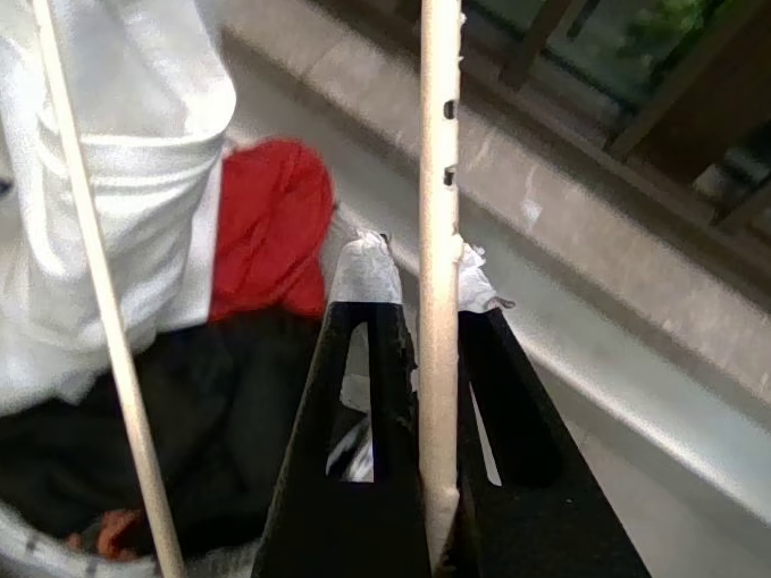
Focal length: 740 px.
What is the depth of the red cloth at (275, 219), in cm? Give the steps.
True span ≈ 13.8 cm
Edges: (269, 308), (281, 138)
Apparent span = √((281 − 269)² + (308 − 138)²) = 170 px
Distance = focal length × true span / apparent span = 740 × 13.8 / 170 = 60.1 cm
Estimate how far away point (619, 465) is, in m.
0.943
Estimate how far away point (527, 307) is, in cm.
86.6
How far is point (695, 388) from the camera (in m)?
0.779
